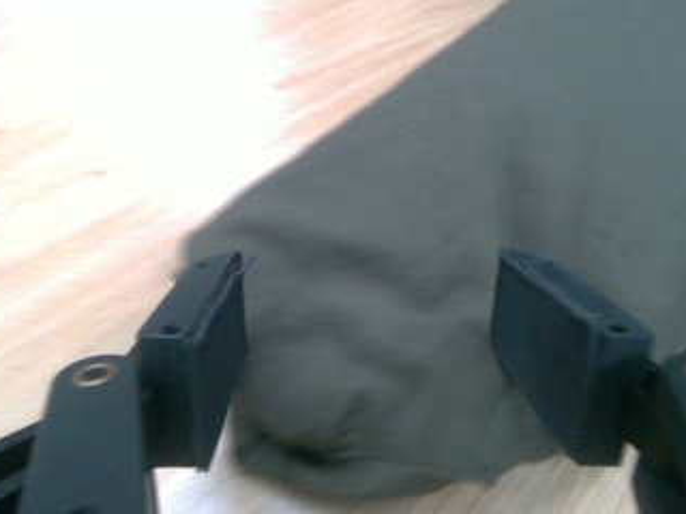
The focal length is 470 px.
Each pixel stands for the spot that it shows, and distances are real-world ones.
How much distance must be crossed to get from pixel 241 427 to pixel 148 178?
0.115m

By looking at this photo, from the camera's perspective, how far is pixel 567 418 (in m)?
0.078

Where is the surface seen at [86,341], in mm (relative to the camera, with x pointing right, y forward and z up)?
(-77, 136, -25)

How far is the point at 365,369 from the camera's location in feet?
0.408

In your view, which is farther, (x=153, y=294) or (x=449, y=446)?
(x=153, y=294)

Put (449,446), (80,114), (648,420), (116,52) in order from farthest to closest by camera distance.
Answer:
(116,52), (80,114), (449,446), (648,420)

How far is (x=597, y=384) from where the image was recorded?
0.237 feet

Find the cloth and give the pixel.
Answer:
[425,215]

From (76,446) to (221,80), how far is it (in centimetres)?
20.1

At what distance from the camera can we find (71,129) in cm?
19.0

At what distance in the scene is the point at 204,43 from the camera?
0.237 meters

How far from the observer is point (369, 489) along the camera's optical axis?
0.094m

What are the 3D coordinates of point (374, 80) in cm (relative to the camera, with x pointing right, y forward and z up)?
(1.5, 22.9, 8.7)

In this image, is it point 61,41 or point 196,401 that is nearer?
point 196,401

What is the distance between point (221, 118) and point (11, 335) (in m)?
0.117

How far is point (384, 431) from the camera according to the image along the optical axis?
96mm

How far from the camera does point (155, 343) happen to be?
6.8 cm

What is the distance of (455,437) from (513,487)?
0.109 feet
